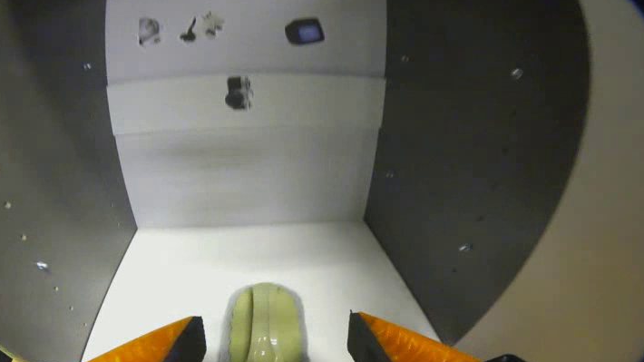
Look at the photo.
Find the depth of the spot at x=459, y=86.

22.8 centimetres.

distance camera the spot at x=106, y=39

23.9 centimetres.

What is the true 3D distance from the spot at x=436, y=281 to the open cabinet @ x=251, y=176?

25.9 centimetres.

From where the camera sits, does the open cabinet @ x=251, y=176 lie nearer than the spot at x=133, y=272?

Nope.

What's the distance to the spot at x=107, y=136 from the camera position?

27.8 centimetres.

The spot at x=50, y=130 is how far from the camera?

16.8 centimetres.

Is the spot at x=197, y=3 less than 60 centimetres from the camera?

Yep.

